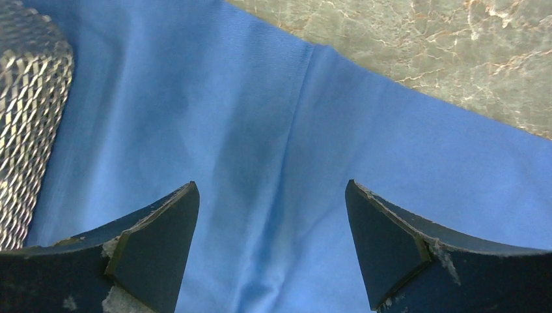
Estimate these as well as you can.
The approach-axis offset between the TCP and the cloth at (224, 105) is five centimetres.
